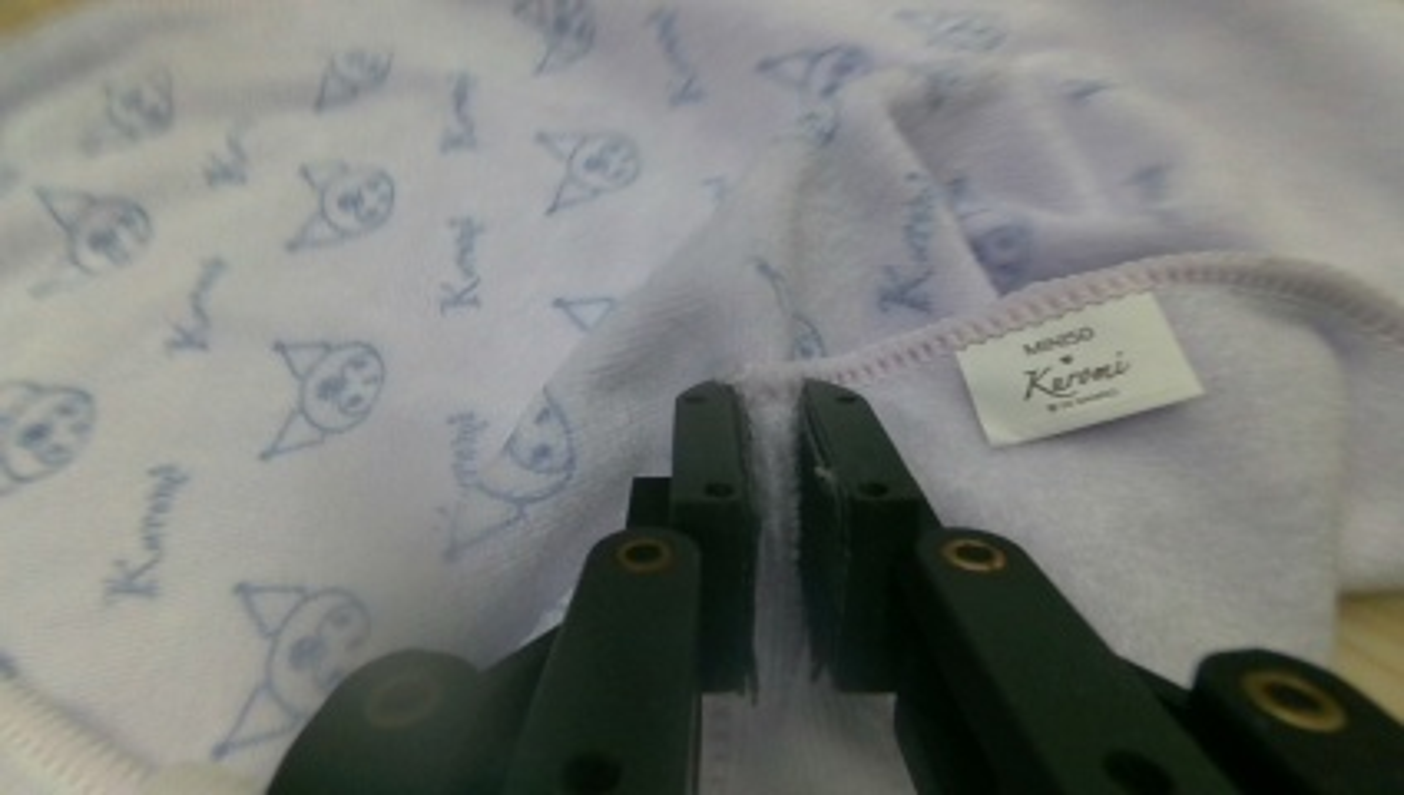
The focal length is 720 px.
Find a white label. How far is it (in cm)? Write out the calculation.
Location: (1081, 362)
Edges: (975, 401), (1175, 341)
Size in pixels = √((1175 - 975)² + (401 - 341)²) = 209 px
Real size ≈ 4.0 cm
Depth = focal length · real size / size in pixels = 720 · 4.0 / 209 = 13.8 cm
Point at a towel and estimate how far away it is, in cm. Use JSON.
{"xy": [332, 332], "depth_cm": 16.8}
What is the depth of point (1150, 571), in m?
0.11
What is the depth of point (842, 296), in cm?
16.2
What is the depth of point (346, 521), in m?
0.14
